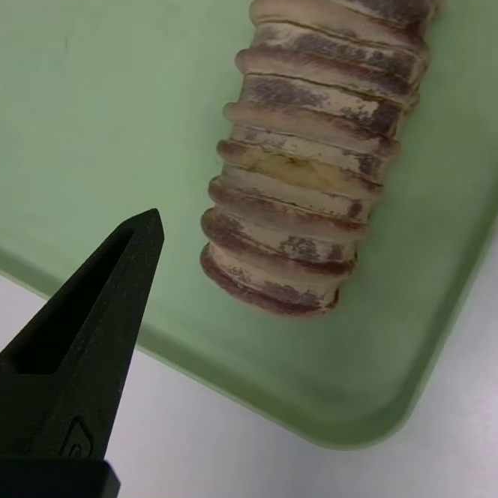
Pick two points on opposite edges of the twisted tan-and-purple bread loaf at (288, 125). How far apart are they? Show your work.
Actual size: about 6.6 cm
Opposite edges: (225, 107), (396, 156)
Size in the image = sqrt((396 - 225)^2 + (156 - 107)^2) = 178 px
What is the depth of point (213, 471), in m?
0.24
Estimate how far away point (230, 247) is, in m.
0.18
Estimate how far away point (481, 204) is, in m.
0.19
